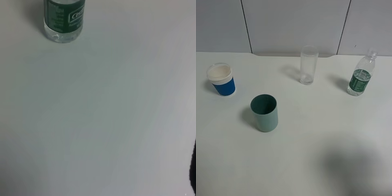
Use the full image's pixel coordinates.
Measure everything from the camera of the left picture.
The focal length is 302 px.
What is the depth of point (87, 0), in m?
0.520
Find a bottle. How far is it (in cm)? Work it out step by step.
Location: (64, 9)
Edges: (43, 5), (84, 5)
Size in the image = 84 - 43 = 41 px
Real size: about 5.6 cm
Depth = focal length * real size / size in the image = 302 * 5.6 / 41 = 41.2 cm
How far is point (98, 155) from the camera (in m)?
0.358
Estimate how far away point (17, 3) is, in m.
0.505
